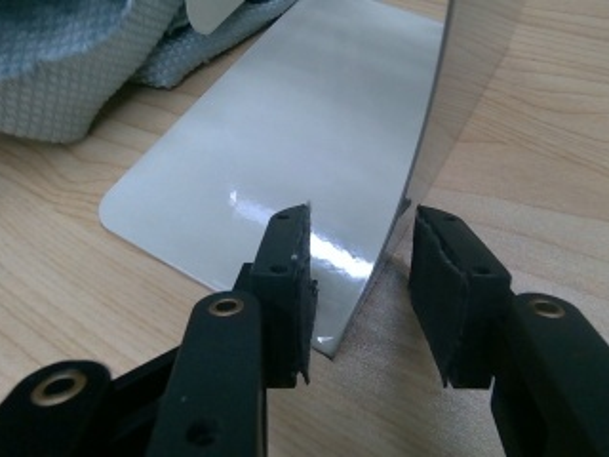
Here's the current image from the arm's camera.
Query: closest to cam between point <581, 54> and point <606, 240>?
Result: Point <606, 240>.
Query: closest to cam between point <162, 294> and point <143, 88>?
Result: Point <162, 294>.
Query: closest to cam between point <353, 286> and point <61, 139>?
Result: Point <353, 286>.
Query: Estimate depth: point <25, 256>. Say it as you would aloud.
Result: One hundred twenty-six millimetres.
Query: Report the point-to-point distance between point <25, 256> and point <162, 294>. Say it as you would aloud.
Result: Forty-five millimetres.
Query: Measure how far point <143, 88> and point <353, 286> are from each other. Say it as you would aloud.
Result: One hundred twelve millimetres.
